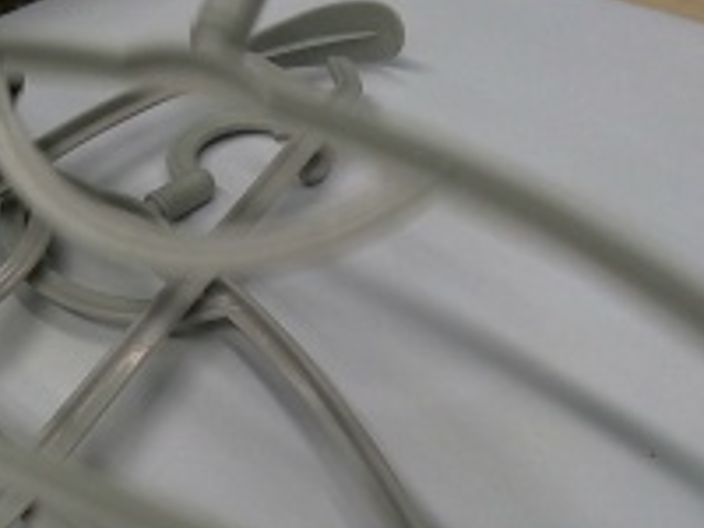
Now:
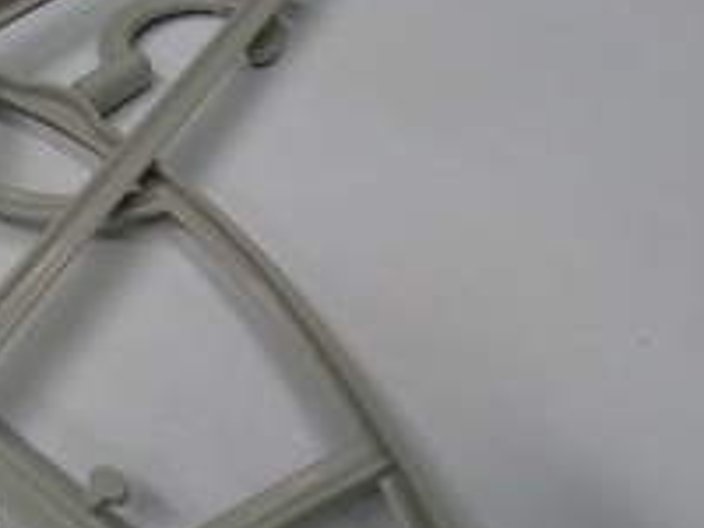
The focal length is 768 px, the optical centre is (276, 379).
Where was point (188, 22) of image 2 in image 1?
[248, 141]
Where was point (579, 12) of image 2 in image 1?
[599, 145]
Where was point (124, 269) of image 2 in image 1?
[191, 368]
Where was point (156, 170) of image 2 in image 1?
[219, 281]
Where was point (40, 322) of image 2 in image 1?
[114, 413]
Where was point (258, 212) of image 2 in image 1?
[309, 321]
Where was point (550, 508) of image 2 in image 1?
out of view
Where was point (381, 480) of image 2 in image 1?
out of view
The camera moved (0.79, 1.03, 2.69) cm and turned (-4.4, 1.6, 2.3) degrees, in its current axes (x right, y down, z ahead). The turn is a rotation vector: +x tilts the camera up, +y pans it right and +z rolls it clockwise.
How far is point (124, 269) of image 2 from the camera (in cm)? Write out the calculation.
Same point in image 1: (191, 368)
Lens distortion: small
Without the rotation = (191, 368) rotated by (4.4, -1.6, -2.3) degrees = (167, 313)
Parallax in y = 313 − 269 = 44 px
Pixels from centre = 313 − 379 = -66 px
Depth = (focal length × move down − pixels from centre × move ahead) / parallax = (768 × 1.03 − (-66) × 2.69) / 44 = (791.04 − (-177.54)) / 44 = 968.58 / 44 = 22.0 cm
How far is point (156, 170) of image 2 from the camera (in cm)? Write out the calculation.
Same point in image 1: (219, 281)
Lens distortion: small
Without the rotation = (219, 281) rotated by (4.4, -1.6, -2.3) degrees = (191, 223)
Parallax in y = 223 − 170 = 53 px
Pixels from centre = 223 − 379 = -156 px
Depth = (focal length × move down − pixels from centre × move ahead) / parallax = (768 × 1.03 − (-156) × 2.69) / 53 = (791.04 − (-419.64)) / 53 = 1210.68 / 53 = 22.8 cm
